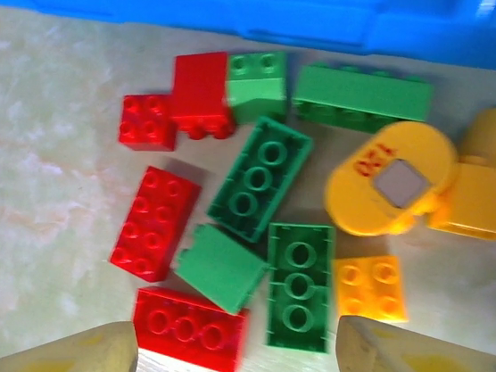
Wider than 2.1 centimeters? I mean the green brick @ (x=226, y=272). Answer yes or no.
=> yes
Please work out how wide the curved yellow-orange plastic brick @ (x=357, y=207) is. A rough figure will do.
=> 4 centimeters
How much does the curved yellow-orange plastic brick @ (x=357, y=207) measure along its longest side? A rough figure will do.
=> 6 centimeters
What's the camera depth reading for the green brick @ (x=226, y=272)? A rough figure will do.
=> 18 centimeters
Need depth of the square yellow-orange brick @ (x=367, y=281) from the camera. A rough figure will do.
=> 17 centimeters
